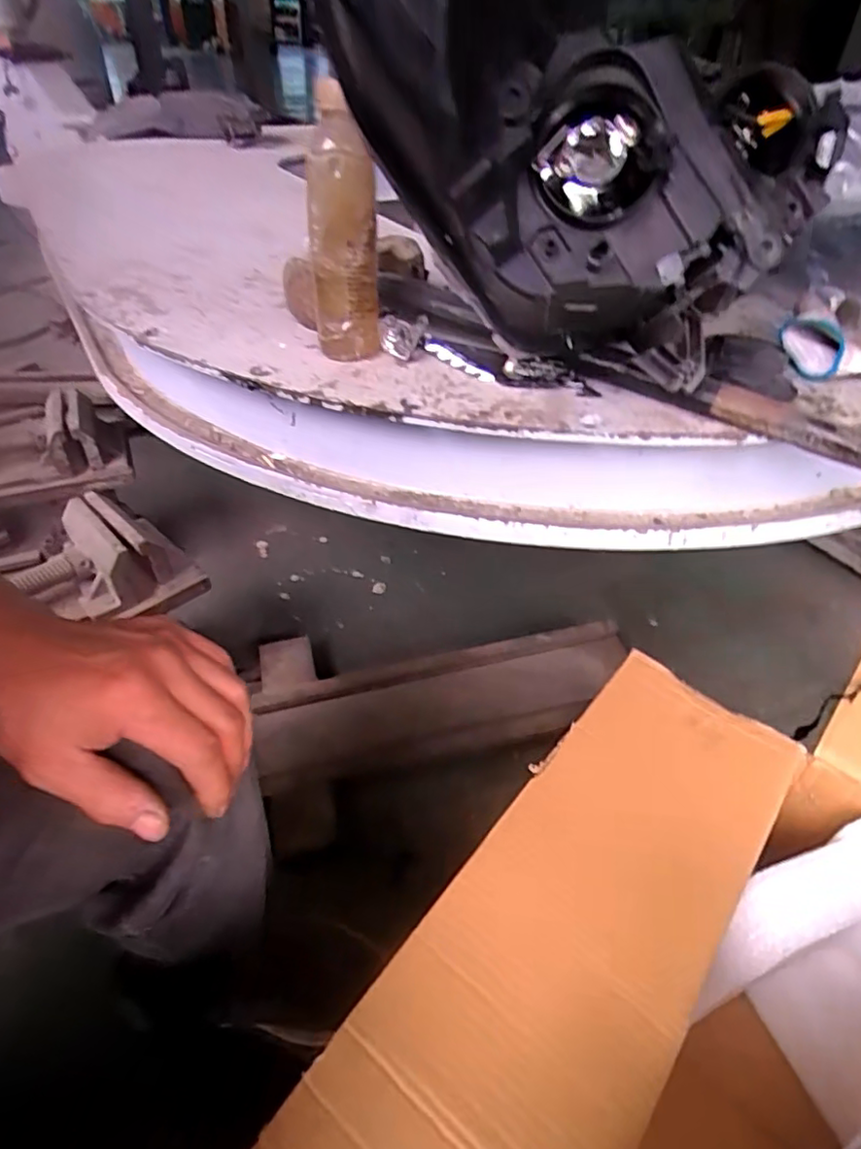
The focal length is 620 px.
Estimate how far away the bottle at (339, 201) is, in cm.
52.1
